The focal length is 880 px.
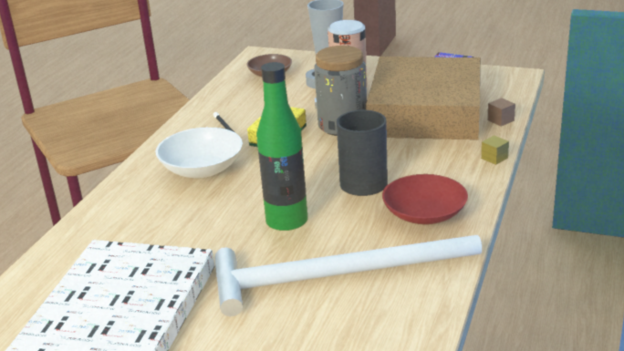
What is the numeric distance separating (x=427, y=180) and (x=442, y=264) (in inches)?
7.07

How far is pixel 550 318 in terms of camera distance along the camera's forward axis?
231.2 cm

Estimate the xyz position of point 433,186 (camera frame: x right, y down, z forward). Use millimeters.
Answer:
(175, 16, 1266)

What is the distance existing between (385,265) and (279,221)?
0.18 m

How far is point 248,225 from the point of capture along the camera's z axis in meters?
1.24

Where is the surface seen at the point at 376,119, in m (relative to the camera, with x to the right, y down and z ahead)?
(0.094, -0.081, 1.289)

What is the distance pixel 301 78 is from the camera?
5.478 ft

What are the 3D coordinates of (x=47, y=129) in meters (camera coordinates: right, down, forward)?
(-0.721, -0.125, 2.438)

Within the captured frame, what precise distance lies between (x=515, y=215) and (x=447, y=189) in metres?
1.57

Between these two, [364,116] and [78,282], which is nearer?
[78,282]

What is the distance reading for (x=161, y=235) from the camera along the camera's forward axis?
1227mm

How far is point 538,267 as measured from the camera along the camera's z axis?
8.237 ft

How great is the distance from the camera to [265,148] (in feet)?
3.81

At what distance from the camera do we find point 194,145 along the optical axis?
142.3 centimetres

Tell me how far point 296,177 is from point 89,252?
0.936 ft

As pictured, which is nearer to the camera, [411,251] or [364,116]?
[411,251]

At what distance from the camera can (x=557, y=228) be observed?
2.67m

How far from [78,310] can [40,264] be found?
16.6 centimetres

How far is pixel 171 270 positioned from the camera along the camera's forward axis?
1.11m

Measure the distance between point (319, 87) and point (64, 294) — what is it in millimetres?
548
